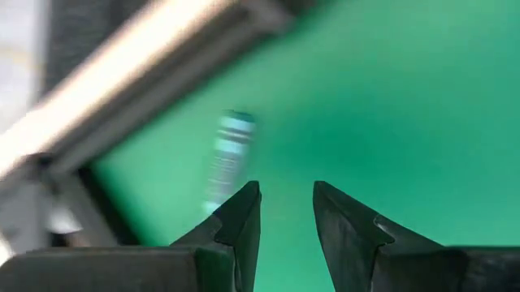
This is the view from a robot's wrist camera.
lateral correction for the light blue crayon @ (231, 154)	Left
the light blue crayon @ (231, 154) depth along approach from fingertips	3.8 cm
